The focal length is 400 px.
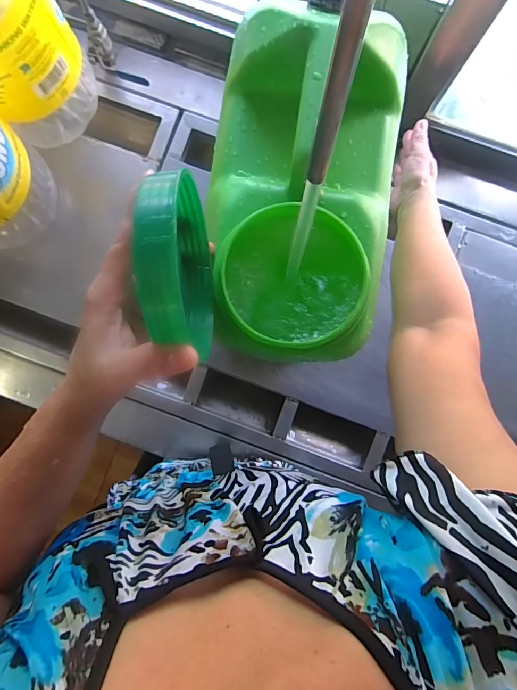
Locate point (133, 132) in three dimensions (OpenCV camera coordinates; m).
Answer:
(-0.251, -0.427, 0.814)

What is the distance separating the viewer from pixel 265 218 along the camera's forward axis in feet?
1.043

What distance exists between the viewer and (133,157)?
0.752 m

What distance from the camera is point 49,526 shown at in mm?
324

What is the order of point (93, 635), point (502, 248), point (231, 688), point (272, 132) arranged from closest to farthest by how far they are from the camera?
point (231, 688)
point (93, 635)
point (272, 132)
point (502, 248)

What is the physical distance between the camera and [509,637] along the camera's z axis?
18.9 cm

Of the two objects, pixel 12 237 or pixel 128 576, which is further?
pixel 12 237

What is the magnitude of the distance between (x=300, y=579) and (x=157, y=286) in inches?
7.33

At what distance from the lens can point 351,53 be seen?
139 mm

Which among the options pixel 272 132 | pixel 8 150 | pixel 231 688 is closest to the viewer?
pixel 231 688

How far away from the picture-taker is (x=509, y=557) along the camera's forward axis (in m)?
0.204

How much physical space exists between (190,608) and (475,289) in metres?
0.710

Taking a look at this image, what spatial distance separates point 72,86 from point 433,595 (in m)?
0.796

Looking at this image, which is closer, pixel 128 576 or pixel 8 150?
pixel 128 576

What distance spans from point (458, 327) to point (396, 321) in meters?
0.072

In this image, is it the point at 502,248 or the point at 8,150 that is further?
the point at 502,248

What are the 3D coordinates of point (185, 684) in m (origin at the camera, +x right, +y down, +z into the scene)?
(-0.035, 0.162, 0.192)

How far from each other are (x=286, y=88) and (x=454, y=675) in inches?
15.83

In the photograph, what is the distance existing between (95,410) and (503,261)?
735mm

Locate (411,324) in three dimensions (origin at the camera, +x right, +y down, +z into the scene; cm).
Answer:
(15.5, -2.1, 40.9)

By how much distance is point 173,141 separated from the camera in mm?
747

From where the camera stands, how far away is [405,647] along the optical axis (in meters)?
0.186

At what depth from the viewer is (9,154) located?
0.577m
